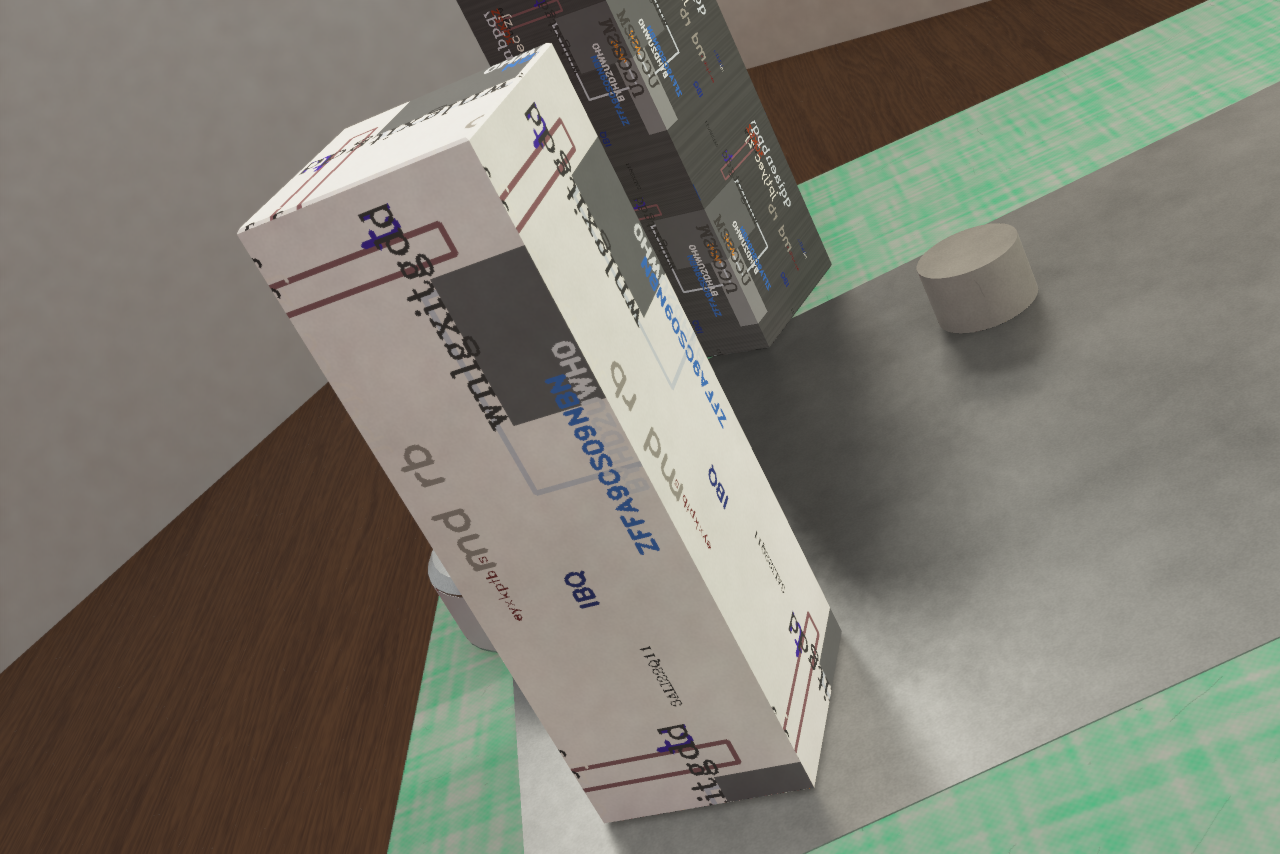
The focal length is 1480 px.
Next, the distance between the box at (559,437) and the cap at (978,278). 10.5 inches.
From where this photo was taken, how far away is the surface at (799,620)? 16.7 inches.
Compute the norm of the vector from the surface at (799,620) to the surface at (955,519). 3.3 inches.
Given the cap at (978,278) and the box at (559,437), return the one farther from the camera. The cap.
